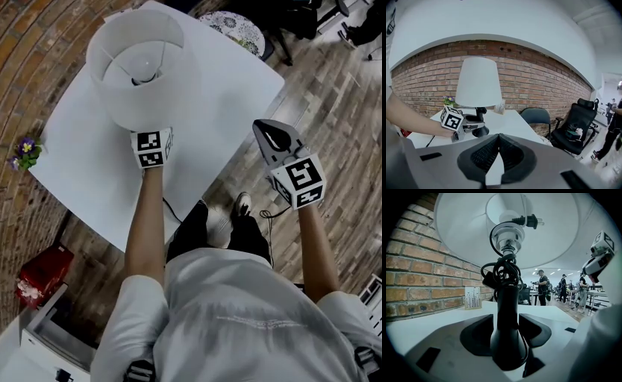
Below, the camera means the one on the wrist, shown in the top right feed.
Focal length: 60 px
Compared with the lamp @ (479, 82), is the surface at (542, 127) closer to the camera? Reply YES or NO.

NO.

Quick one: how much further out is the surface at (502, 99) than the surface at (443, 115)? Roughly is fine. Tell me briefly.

Estimated 498 mm.

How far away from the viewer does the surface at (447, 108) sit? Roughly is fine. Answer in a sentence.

I'd estimate 194 mm.

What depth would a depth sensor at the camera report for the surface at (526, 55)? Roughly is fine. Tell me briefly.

638 mm.

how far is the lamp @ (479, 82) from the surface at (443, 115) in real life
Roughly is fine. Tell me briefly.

Roughly 182 mm in a straight line.

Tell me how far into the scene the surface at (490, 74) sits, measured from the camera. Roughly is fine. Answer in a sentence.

Its depth is about 233 mm.

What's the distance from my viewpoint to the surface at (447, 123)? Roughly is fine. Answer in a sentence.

The camera is 170 mm from the surface at (447, 123).

